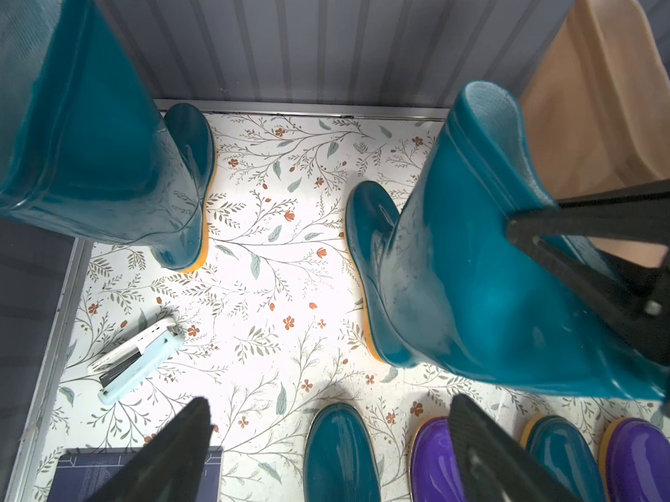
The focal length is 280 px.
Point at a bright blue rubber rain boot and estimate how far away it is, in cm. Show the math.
Location: (340, 474)
Edge pixels: (304, 452), (373, 452)
Span in pixels = 373 - 304 = 69 px
Actual span: about 7.6 cm
Distance = focal length * actual span / span in pixels = 280 * 7.6 / 69 = 30.8 cm
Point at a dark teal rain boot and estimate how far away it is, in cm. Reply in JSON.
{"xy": [61, 152], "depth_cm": 16.8}
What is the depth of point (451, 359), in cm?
20.5
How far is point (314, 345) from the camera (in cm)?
38.2
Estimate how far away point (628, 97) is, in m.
0.19
